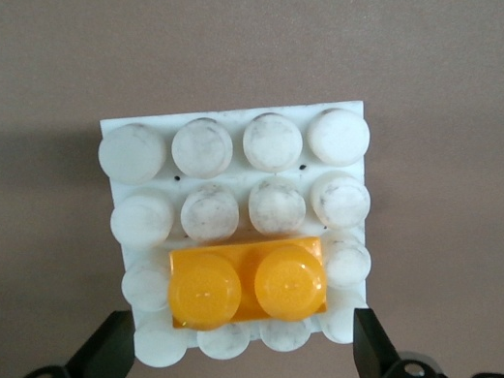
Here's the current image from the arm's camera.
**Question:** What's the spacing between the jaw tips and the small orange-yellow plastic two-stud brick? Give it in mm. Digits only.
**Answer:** 39

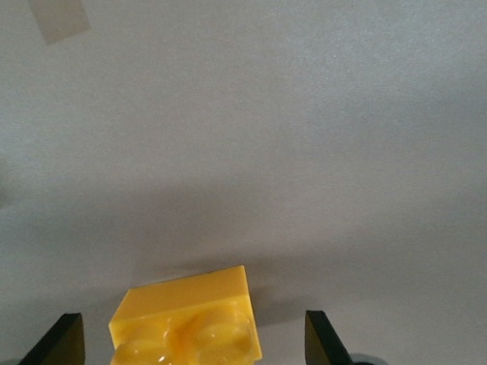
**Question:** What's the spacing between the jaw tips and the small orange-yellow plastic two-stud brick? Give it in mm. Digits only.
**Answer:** 5

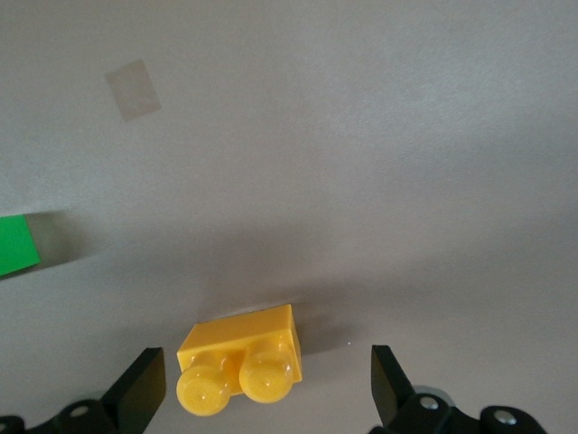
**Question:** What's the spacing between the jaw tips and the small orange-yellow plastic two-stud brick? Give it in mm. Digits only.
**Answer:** 21

